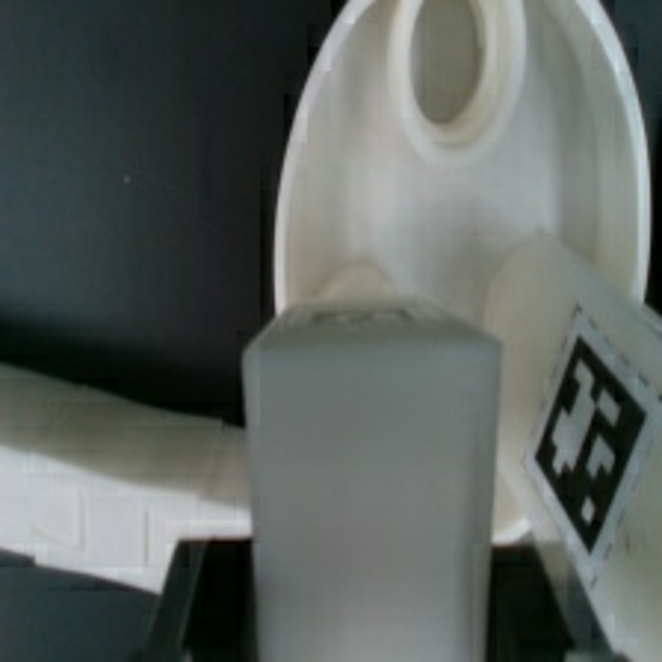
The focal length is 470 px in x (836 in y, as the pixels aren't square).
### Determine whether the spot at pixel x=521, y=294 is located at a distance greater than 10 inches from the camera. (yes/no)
no

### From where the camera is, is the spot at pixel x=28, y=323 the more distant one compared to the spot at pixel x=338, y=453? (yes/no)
yes

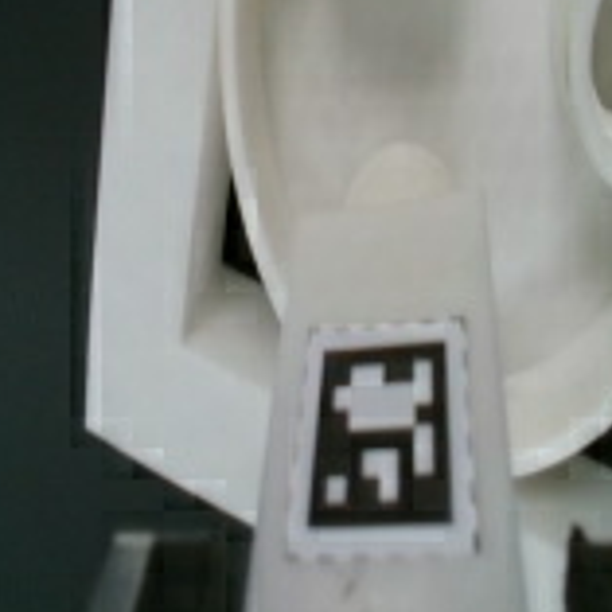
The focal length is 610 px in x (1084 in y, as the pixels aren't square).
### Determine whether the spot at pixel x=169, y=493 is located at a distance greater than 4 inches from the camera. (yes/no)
yes

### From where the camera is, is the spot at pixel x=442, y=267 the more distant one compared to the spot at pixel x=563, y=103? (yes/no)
no

